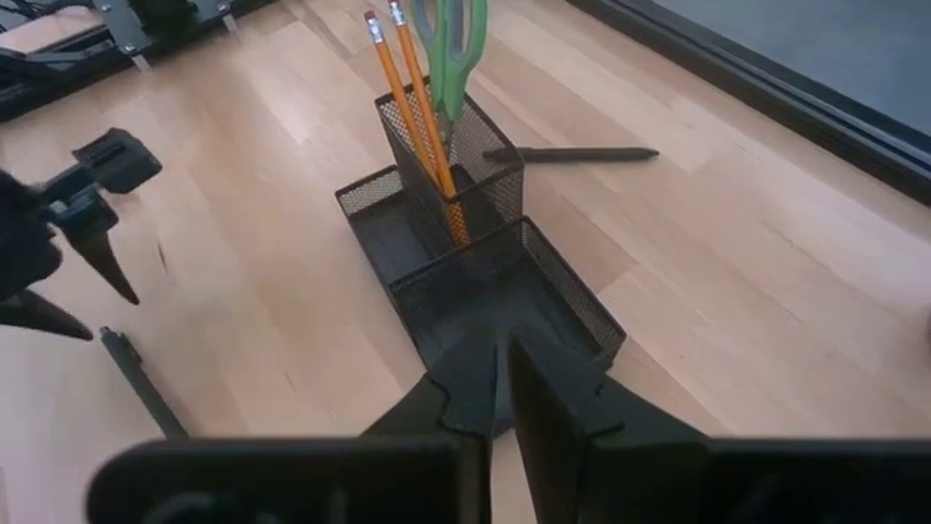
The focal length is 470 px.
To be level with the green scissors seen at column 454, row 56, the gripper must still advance 239 mm.
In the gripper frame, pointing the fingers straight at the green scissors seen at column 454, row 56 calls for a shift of 17 mm to the left and 73 mm up.
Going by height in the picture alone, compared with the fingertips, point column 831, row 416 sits lower.
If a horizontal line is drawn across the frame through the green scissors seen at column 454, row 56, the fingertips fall below it.
